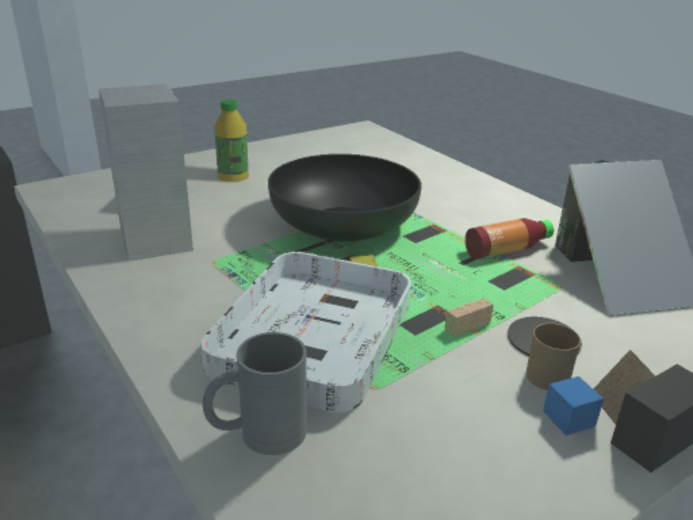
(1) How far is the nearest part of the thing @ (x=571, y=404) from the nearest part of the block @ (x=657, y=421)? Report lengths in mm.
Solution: 24
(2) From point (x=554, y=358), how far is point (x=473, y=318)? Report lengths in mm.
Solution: 134
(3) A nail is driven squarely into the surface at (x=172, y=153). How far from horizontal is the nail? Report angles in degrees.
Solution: 0
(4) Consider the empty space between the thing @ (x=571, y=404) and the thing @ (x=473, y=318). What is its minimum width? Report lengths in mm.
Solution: 154
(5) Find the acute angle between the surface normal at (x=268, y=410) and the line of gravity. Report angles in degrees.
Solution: 90
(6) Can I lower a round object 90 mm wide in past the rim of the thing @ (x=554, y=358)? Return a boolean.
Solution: False
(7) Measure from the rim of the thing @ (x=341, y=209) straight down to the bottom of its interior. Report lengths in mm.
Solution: 76
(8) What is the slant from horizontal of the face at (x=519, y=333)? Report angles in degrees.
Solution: 0
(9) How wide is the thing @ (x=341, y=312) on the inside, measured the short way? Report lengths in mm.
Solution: 187
